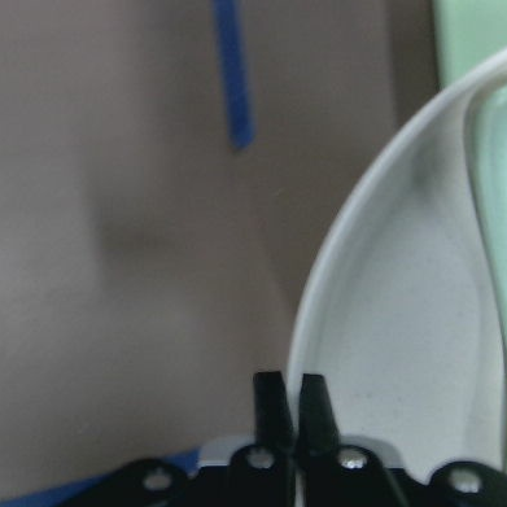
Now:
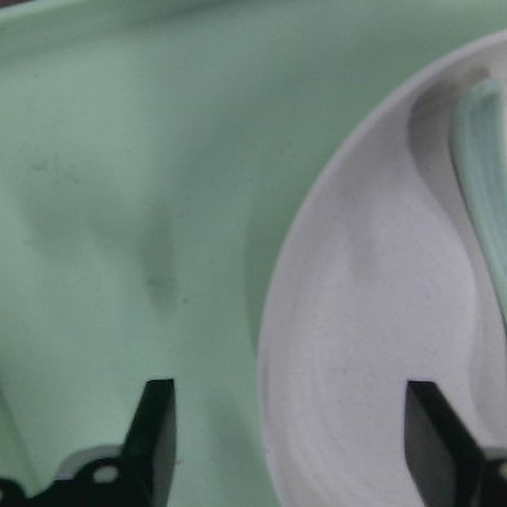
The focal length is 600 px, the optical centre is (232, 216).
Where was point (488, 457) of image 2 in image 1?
on the gripper
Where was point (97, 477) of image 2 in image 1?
on the gripper
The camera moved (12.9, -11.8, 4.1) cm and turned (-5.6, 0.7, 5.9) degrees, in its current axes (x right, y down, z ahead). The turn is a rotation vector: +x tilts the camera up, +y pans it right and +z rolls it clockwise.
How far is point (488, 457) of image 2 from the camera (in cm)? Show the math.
In image 1: it moves with the camera, so can't triangulate
Estimated depth ≈ 12.2 cm
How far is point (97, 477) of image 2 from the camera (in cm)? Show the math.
In image 1: it moves with the camera, so can't triangulate
Estimated depth ≈ 10.9 cm
